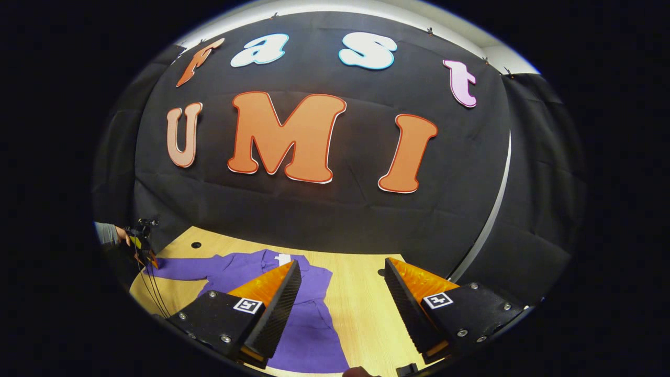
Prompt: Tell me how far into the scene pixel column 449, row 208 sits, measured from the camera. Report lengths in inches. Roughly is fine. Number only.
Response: 24

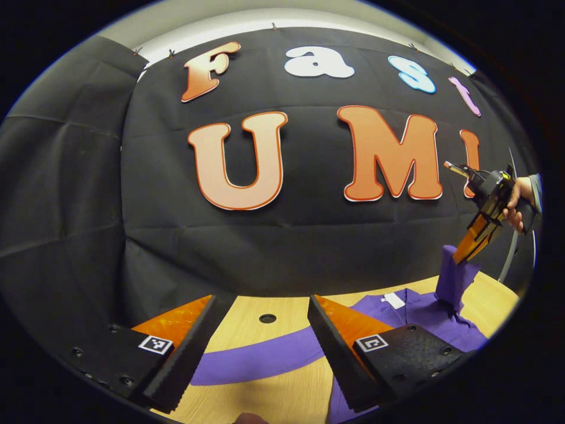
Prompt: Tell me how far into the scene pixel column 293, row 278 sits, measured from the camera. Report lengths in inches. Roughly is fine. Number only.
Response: 26

